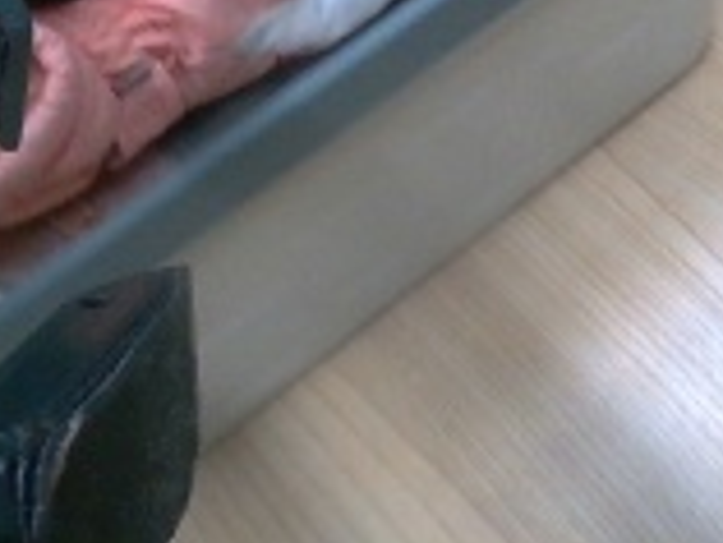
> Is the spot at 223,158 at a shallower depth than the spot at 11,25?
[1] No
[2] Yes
[1]
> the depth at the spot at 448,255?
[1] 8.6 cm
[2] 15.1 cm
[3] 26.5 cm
[3]
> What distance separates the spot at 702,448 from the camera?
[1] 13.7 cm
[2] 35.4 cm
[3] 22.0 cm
[3]
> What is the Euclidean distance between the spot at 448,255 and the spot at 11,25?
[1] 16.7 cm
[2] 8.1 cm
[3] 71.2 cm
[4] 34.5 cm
[1]
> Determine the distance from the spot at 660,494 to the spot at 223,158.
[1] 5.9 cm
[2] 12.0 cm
[2]
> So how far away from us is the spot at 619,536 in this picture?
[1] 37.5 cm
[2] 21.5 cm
[2]
